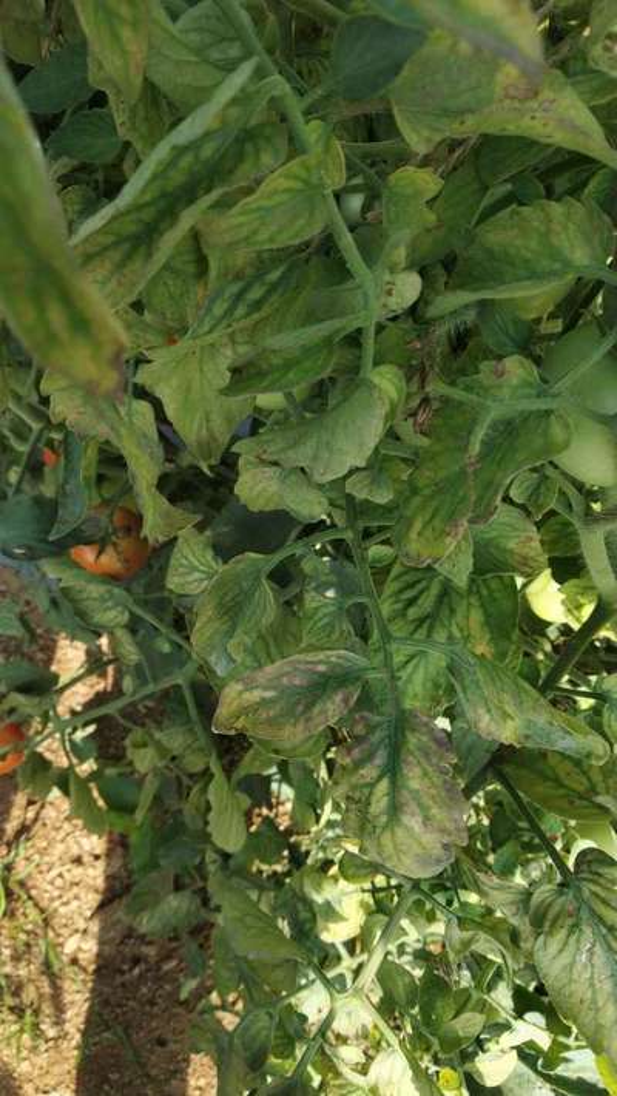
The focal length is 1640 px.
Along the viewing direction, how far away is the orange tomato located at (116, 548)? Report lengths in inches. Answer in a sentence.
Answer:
The orange tomato located at (116, 548) lies at roughly 45.2 inches from the camera.
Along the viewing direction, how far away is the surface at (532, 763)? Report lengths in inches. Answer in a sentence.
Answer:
The surface at (532, 763) lies at roughly 34.5 inches from the camera.
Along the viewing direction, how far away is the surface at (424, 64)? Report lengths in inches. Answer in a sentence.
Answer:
The surface at (424, 64) lies at roughly 20.3 inches from the camera.
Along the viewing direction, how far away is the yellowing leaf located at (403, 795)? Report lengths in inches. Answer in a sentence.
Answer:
The yellowing leaf located at (403, 795) lies at roughly 26.5 inches from the camera.
